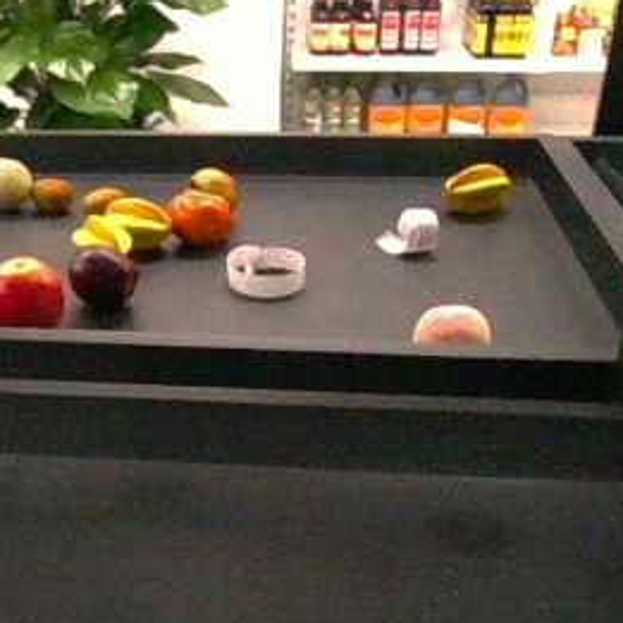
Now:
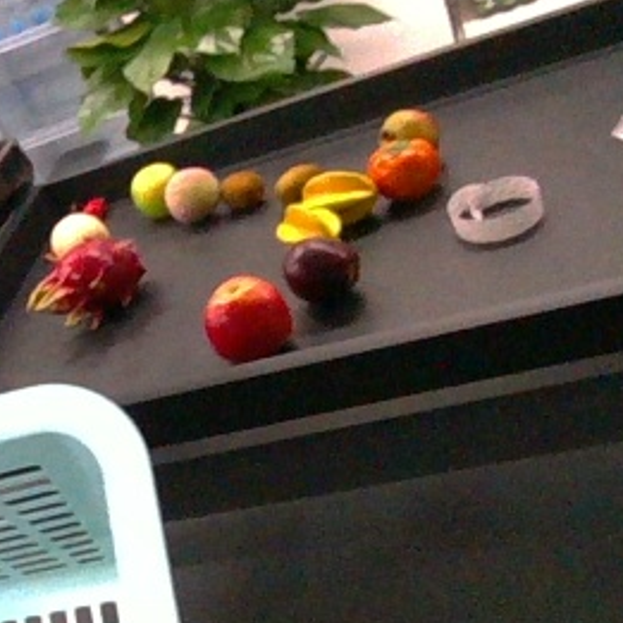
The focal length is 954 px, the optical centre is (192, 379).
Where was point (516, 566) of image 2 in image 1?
[199, 541]
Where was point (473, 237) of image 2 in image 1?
[241, 288]
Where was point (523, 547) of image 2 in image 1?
[209, 528]
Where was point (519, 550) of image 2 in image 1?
[204, 529]
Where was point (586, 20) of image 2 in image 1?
[381, 148]
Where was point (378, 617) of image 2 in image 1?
[70, 558]
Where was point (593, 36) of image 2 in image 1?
[384, 164]
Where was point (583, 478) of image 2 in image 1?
[273, 487]
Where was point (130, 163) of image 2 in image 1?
out of view
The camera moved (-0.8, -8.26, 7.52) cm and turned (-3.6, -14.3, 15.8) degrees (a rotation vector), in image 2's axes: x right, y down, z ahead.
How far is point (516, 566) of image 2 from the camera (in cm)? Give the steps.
In image 1: (199, 541)
Lens distortion: small
Without the rotation = (199, 541) rotated by (3.6, 14.3, -15.8) degrees = (476, 444)
Disparity in y = 444 - 566 = -122 px
Pixels from centre = 444 - 379 = 65 px
Depth = (focal length * move down - pixels from centre * move ahead) / disparity = (954 * (-8.26) - 65 * 7.52) / (-122) = (-7880.04 - 488.8) / (-122) = -8368.84 / (-122) = 68.6 cm
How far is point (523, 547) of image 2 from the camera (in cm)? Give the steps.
In image 1: (209, 528)
Lens distortion: small
Without the rotation = (209, 528) rotated by (3.6, 14.3, -15.8) degrees = (483, 428)
Disparity in y = 428 - 547 = -119 px
Pixels from centre = 428 - 379 = 49 px
Depth = (focal length * move down - pixels from centre * move ahead) / disparity = (954 * (-8.26) - 49 * 7.52) / (-119) = (-7880.04 - 368.48) / (-119) = -8248.52 / (-119) = 69.3 cm
